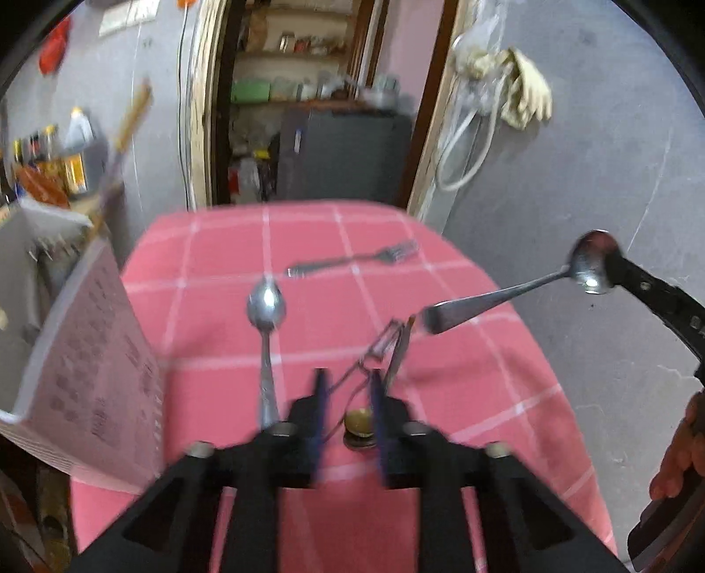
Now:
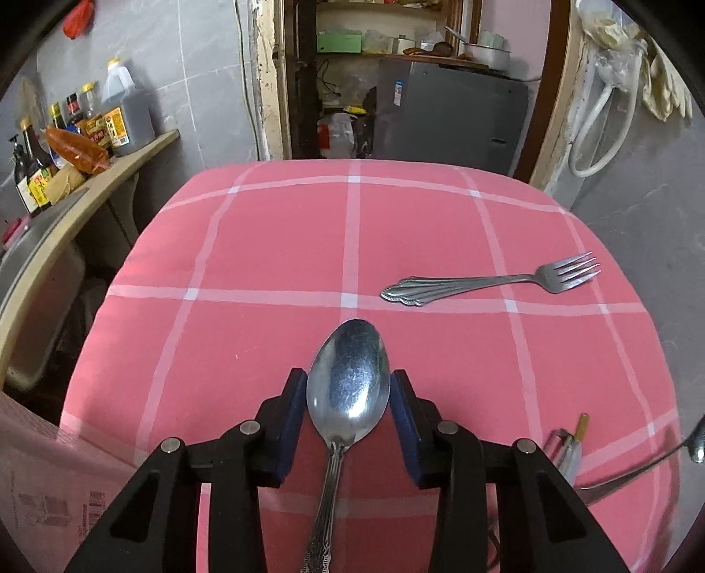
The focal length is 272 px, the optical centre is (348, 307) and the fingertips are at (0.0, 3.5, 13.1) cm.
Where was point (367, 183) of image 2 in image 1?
[274, 220]
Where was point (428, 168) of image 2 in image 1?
[311, 205]
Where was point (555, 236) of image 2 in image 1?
[392, 234]
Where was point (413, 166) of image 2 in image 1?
[302, 204]
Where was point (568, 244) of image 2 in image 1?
[402, 239]
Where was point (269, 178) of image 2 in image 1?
[214, 221]
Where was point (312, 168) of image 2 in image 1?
[239, 212]
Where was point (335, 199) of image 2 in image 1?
[255, 231]
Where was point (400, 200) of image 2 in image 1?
[292, 228]
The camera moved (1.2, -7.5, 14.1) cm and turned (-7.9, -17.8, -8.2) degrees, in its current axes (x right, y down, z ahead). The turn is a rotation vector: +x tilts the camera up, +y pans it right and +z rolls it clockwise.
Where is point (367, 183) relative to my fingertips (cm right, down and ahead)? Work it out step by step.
Match in image 1: (274, 220)
Lens distortion: small
With the camera's turn undone = (274, 220) rotated by (7.9, 17.8, 8.2) degrees = (375, 176)
Disparity in x = 375 - 367 = 8 px, too small to triangulate
Depth by eye ≈ 19.9 cm
Right of the camera ≈ 1.5 cm
Down from the camera ≈ -9.9 cm
From the fingertips = (right, down, depth) - fingertips = (1.5, -9.9, 19.9) - (0.0, 3.5, 13.1) = (1.5, -13.4, 6.8) cm
If I closed now, would that point be between the fingertips? no
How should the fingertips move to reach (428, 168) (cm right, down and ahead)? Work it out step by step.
Match in image 1: (311, 205)
Lens distortion: too large to triangulate
Depth by eye ≈ 22.3 cm
Right of the camera ≈ 7.5 cm
Down from the camera ≈ -13.0 cm
From the fingertips = (right, down, depth) - fingertips = (7.5, -13.0, 22.3) - (0.0, 3.5, 13.1) = (7.5, -16.5, 9.2) cm
If I closed now, would that point be between the fingertips? no
